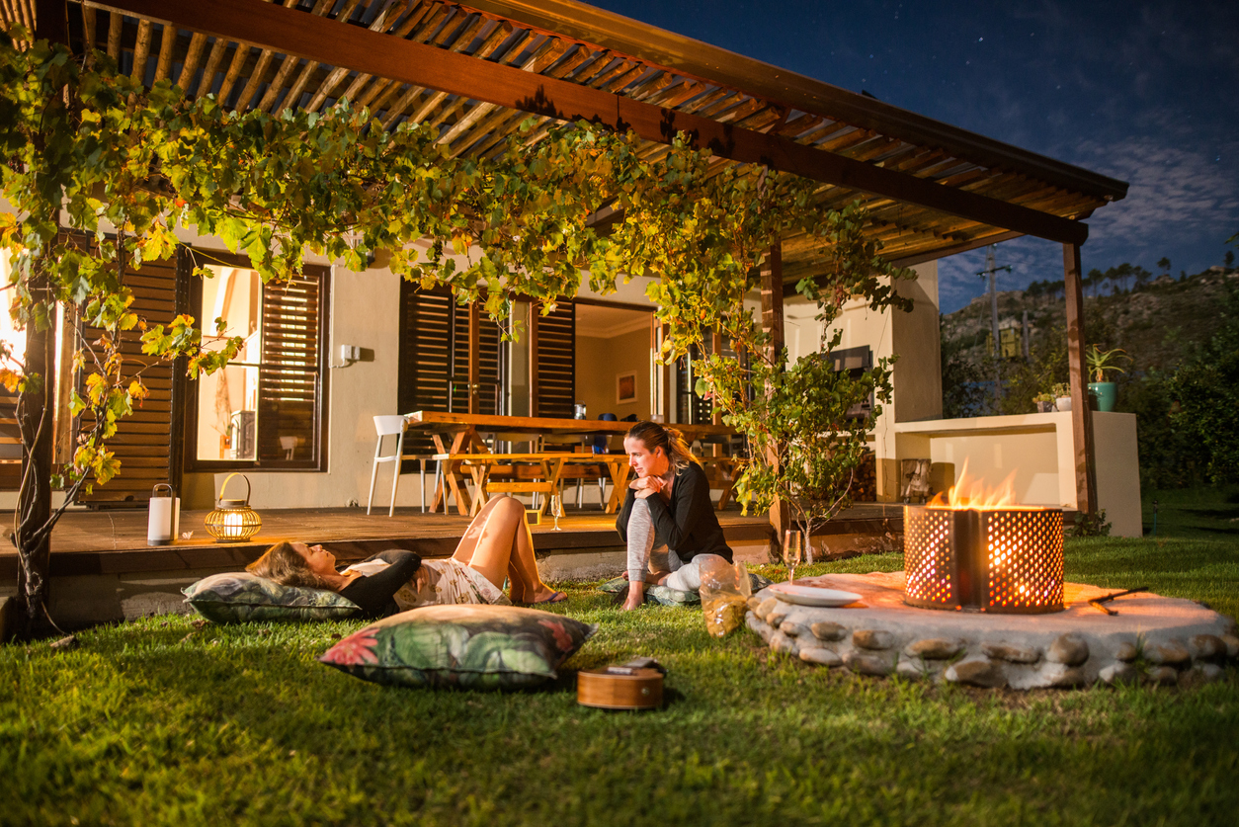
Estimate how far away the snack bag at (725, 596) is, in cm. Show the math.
Edge pixels: (714, 556), (727, 633)
Actual span ≈ 31.6 cm
Span in the image = √((727 − 714)² + (633 − 556)²) = 78 px
Focal length ≈ 820 px
Depth = focal length × actual span / span in the image = 820 × 31.6 / 78 = 332.2 cm
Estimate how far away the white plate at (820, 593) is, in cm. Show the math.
Edge pixels: (767, 589), (858, 600)
Actual span ≈ 31.3 cm
Span in the image = √((858 − 767)² + (600 − 589)²) = 92 px
Depth = focal length × actual span / span in the image = 820 × 31.3 / 92 = 279.0 cm
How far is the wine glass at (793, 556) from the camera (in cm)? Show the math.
Edge pixels: (791, 529), (791, 583)
Actual span ≈ 24.6 cm
Span in the image = 583 − 529 = 54 px
Depth = focal length × actual span / span in the image = 820 × 24.6 / 54 = 373.6 cm
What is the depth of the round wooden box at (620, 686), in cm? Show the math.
Edge pixels: (577, 688), (662, 688)
Actual span ≈ 23.7 cm
Span in the image = 662 − 577 = 85 px
Depth = focal length × actual span / span in the image = 820 × 23.7 / 85 = 228.6 cm
